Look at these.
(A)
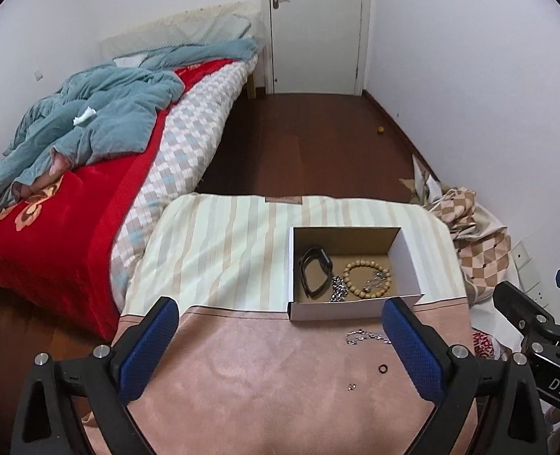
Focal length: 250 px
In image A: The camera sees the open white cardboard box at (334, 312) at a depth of 12.2 inches.
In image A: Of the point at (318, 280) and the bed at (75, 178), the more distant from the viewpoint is the bed at (75, 178).
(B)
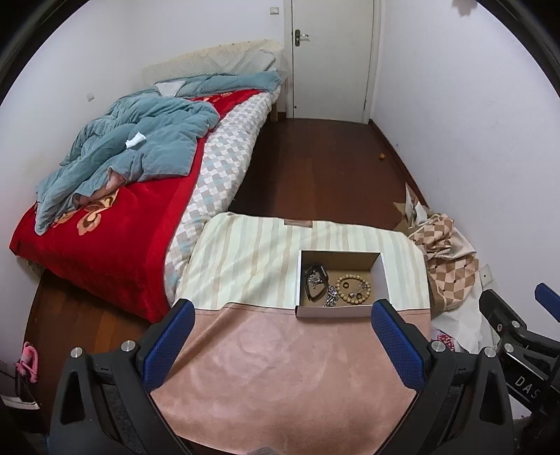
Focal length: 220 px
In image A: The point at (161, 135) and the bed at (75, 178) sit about 11.5 inches from each other.
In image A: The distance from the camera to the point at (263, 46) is 66.4 inches.
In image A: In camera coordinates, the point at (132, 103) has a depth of 23.6 inches.
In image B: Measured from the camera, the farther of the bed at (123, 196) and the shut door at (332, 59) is the shut door.
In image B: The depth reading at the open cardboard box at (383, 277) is 15.7 inches.
